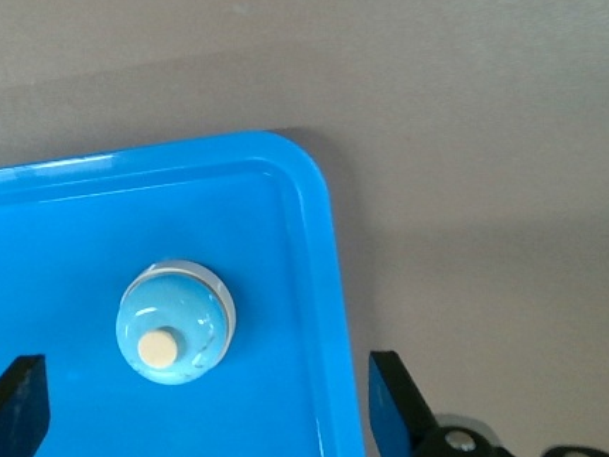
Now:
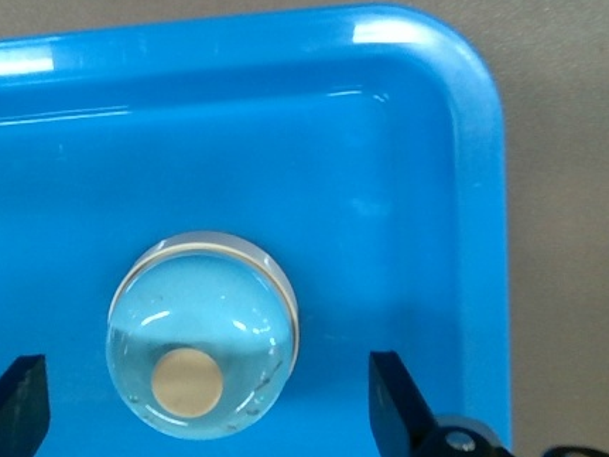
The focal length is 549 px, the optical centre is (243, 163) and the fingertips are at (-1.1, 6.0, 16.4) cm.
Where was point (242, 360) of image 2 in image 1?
[190, 336]
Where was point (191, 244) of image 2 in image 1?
[166, 268]
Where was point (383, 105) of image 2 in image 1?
[272, 180]
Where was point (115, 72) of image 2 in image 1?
[119, 174]
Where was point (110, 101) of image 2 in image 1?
[119, 183]
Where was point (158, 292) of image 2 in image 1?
[144, 297]
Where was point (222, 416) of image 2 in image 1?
[180, 369]
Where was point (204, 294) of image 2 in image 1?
[169, 298]
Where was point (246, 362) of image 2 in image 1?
[192, 337]
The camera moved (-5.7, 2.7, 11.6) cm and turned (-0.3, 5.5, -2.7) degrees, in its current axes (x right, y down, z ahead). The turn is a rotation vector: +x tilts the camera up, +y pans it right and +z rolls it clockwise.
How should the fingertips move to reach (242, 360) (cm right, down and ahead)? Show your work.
Same point in image 1: (190, 336)
Lens distortion: small
Without the rotation = (190, 336) rotated by (0.3, -5.5, 2.7) degrees = (128, 331)
Disparity in x = 128 − 242 = -114 px
Pixels from centre = 128 − 243 = -115 px
Depth = (focal length × move right − pixels from centre × move ahead) ÷ disparity = (549 × (-5.7) − (-115) × 11.6) ÷ (-114) = (-3129.3 − (-1334)) ÷ (-114) = -1795.3 ÷ (-114) = 15.7 cm
Right of the camera = (x − centre x) × depth ÷ focal length = (242 − 243) × 15.7 ÷ 549 = 0.0 cm
Down from the camera = (y − centre y) × depth ÷ focal length = (360 − 163) × 15.7 ÷ 549 = 5.6 cm
Offset = (right, down, depth) − fingertips = (0.0, 5.6, 15.7) − (-1.1, 6.0, 16.4) = (1.1, -0.4, -0.7) cm
Between the fingers? yes
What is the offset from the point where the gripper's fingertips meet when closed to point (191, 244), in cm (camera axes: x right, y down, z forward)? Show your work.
Same point in image 1: (166, 268)
Lens distortion: small
Without the rotation = (166, 268) rotated by (0.3, -5.5, 2.7) degrees = (107, 262)
Disparity in x = 107 − 191 = -84 px
Pixels from centre = 107 − 243 = -136 px
Depth = (focal length × move right − pixels from centre × move ahead) ÷ disparity = (549 × (-5.7) − (-136) × 11.6) ÷ (-84) = (-3129.3 − (-1577.6)) ÷ (-84) = -1551.7 ÷ (-84) = 18.5 cm
Right of the camera = (x − centre x) × depth ÷ focal length = (191 − 243) × 18.5 ÷ 549 = -1.8 cm
Down from the camera = (y − centre y) × depth ÷ focal length = (244 − 163) × 18.5 ÷ 549 = 2.7 cm
Offset = (right, down, depth) − fingertips = (-1.8, 2.7, 18.5) − (-1.1, 6.0, 16.4) = (-0.7, -3.3, 2.1) cm
Between the fingers? no
